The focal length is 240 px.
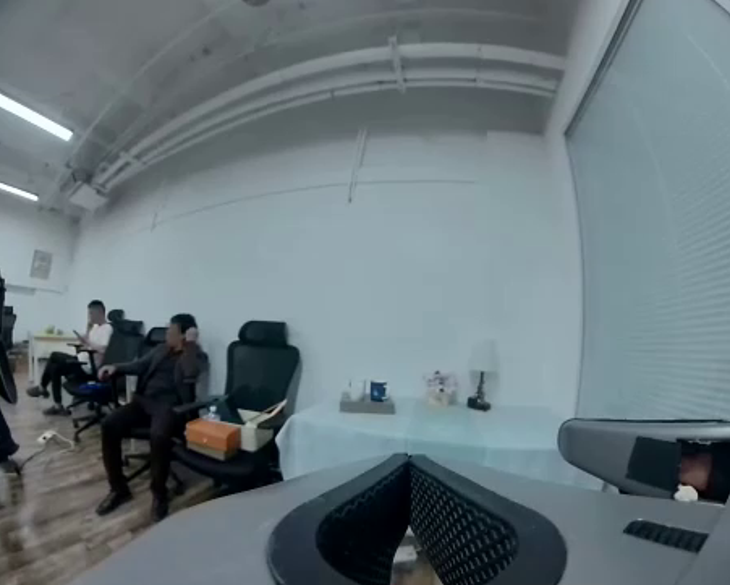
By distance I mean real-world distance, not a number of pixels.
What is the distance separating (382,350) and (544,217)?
1319 mm

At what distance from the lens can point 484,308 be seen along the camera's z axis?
4.231 feet

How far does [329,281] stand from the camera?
159.6 cm

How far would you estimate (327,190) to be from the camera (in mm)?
1752

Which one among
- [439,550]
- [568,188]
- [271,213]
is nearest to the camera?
[439,550]

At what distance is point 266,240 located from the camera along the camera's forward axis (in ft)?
5.955

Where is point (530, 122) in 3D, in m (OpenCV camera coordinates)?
(1.163, -1.345, 1.451)

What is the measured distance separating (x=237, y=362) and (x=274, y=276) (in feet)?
2.077

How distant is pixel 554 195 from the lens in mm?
1235

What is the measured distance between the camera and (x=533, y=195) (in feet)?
4.388

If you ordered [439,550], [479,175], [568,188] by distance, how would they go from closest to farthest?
[439,550] < [568,188] < [479,175]

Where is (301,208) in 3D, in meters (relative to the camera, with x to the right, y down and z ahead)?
(-0.461, -0.614, 1.782)

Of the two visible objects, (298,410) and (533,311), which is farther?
(298,410)

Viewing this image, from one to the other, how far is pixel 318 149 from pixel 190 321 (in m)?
1.602

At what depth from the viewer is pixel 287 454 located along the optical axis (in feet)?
2.700

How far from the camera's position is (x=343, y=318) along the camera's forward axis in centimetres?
151.7

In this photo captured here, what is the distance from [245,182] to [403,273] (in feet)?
5.338

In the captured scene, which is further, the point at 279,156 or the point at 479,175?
the point at 279,156

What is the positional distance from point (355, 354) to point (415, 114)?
183.1cm

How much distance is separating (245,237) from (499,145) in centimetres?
197.6

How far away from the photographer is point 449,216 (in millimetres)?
1462

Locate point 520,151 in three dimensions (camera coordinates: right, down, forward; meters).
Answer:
(1.026, -1.029, 1.421)

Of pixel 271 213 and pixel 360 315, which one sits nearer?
pixel 360 315
